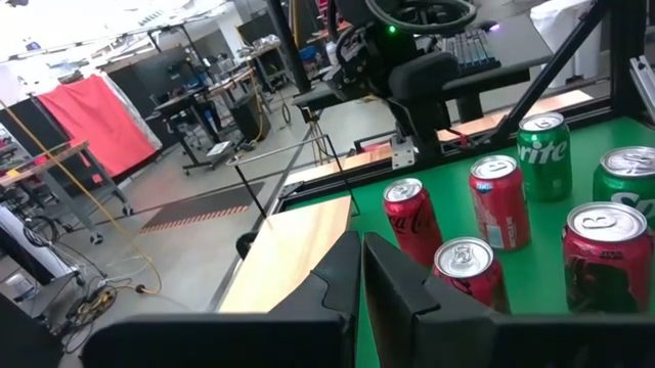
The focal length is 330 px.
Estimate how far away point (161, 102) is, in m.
4.023
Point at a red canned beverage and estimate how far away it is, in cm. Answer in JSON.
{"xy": [496, 178], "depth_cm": 40.5}
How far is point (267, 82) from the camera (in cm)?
535.7
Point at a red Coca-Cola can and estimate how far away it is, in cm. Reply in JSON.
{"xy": [407, 204], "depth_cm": 43.8}
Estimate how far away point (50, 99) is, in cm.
435.1
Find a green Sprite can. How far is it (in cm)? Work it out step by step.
Pixel: (542, 137)
Endpoints: (542, 115), (547, 201)
Apparent span = √((547 − 542)² + (201 − 115)²) = 86 px
True span ≈ 12.9 cm
Distance from the camera = focal length × true span ÷ apparent span = 330 × 12.9 ÷ 86 = 49.5 cm
